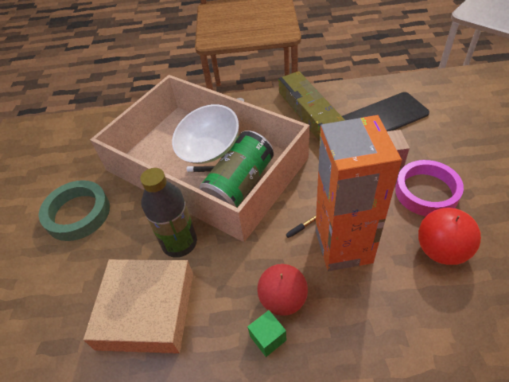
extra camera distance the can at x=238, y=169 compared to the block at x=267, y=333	0.12 meters
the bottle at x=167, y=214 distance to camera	0.54 meters
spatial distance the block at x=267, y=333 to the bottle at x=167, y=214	0.19 meters
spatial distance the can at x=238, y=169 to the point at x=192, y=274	0.17 meters
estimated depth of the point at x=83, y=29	2.82 meters
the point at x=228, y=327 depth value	0.54 meters
